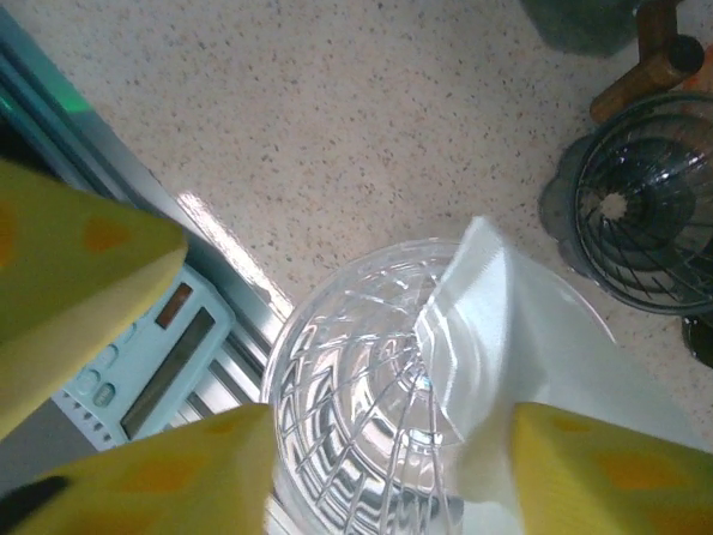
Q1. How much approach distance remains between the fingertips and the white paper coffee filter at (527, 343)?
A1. 0.030 meters

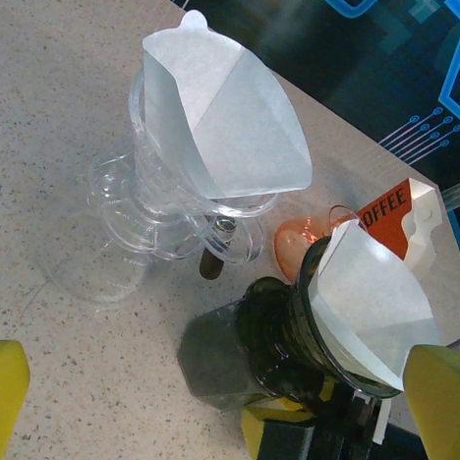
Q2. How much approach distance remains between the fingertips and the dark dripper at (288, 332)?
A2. 0.121 meters

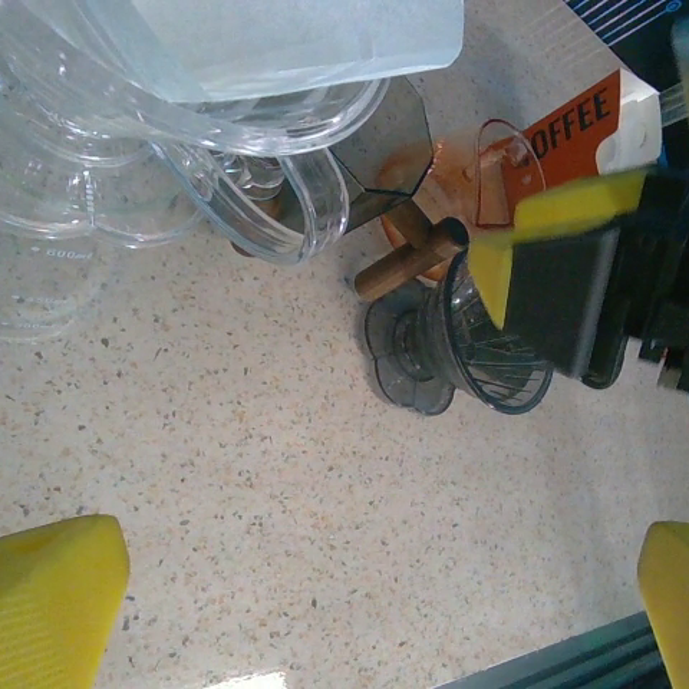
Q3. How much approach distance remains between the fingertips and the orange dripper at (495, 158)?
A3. 0.353 meters

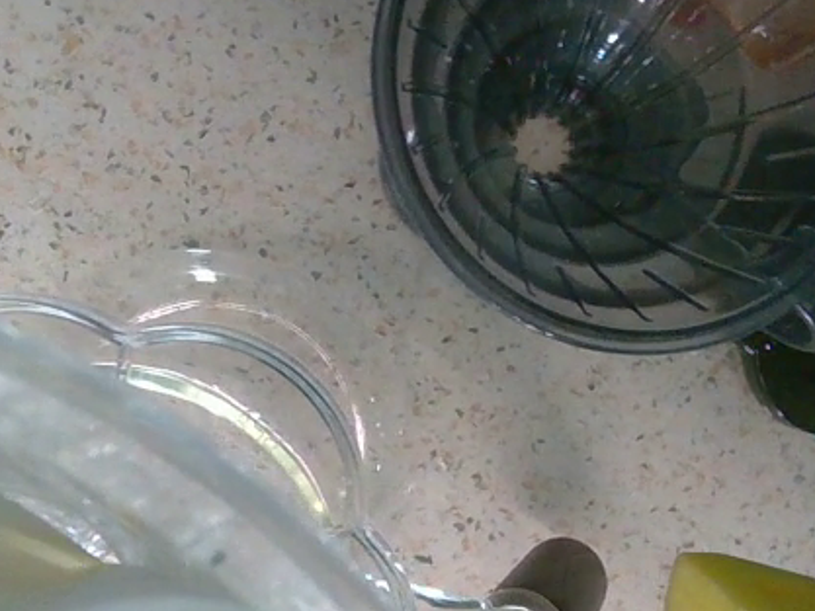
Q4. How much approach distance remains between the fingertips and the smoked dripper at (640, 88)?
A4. 0.135 meters

